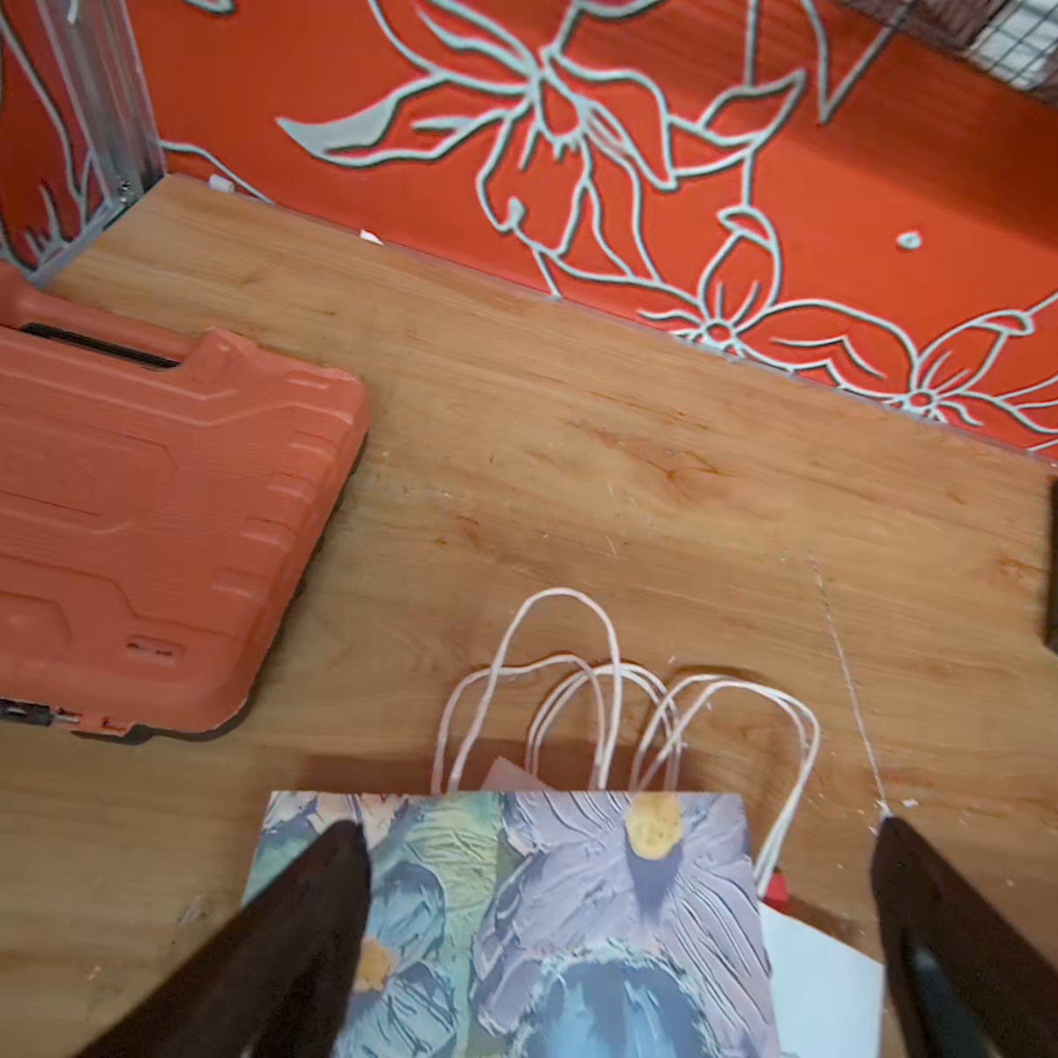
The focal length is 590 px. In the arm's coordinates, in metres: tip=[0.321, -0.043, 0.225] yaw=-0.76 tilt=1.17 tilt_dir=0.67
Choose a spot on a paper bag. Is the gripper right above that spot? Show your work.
Paper bag: pixel (520, 916)
Where the gripper would land: (474, 953)
Error right in the image ~ 0.017 m
Error up in the image ~ 0.012 m
Image right, in the arm's axes = (cos(yaw), sin(yaw)) = (cos(-0.76), sin(-0.76)) = (0.725, -0.689)
Image up, in the arm's axes = (-sin(yaw), cos(yaw)) = (0.689, 0.725)
Move = error right * image right + error up * image up = 0.017 * (0.725, -0.689) + 0.012 * (0.689, 0.725) = (0.021, -0.003) m
New position = tip + move = (0.321, -0.043) + (0.021, -0.003) = (0.342, -0.046) m
Distance to move = sqrt(0.021**2 + (-0.003)**2) = 0.021 m
Lined up (within 0.02 m)? 0.021 >= 0.02, so no
